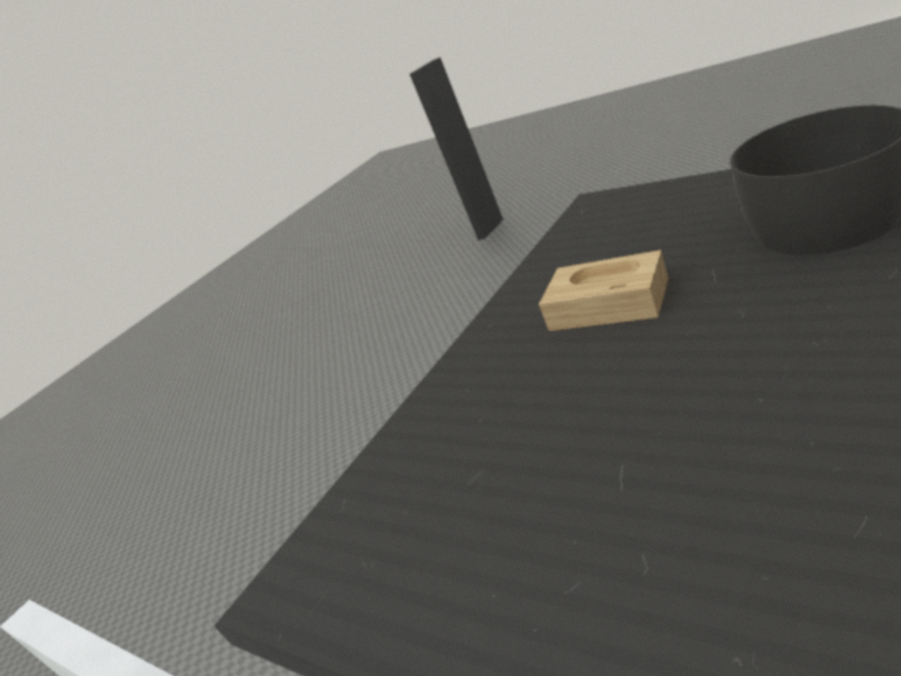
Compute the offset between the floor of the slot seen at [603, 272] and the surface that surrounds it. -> 1.3 cm
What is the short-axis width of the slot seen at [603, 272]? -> 3.8 cm
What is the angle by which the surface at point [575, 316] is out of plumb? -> 0 degrees
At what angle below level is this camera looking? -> 26 degrees
